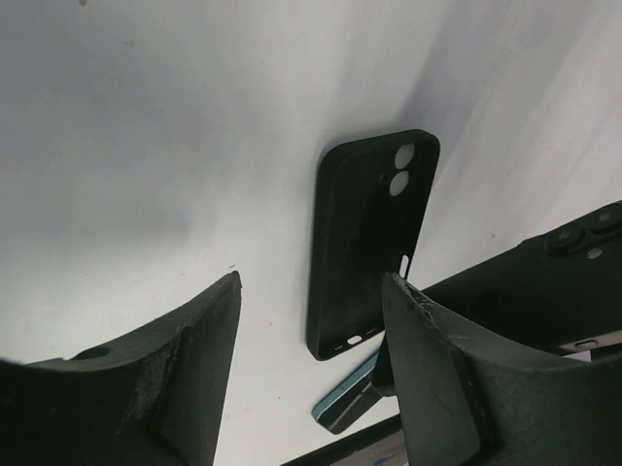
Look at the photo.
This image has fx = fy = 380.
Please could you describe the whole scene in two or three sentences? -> A black phone case with two rounded camera openings lies on a plain, pale surface. Two dark gripper fingers reach in from the bottom of the view. Another dark object with round features is at the right, and a dark item with a teal edge is partly visible near the bottom.
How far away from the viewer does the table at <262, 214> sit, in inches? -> 7.0
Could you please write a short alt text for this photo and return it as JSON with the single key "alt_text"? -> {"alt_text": "A black phone case on a pale surface, with dark gripper fingers in the foreground"}
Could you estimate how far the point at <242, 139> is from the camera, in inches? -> 6.0
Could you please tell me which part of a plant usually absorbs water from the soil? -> The roots
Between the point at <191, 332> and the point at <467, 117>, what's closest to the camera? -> point at <191, 332>
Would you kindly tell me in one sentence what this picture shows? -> A dark two-fingered gripper is seen above a pale surface where a black phone case with camera cutouts is lying.
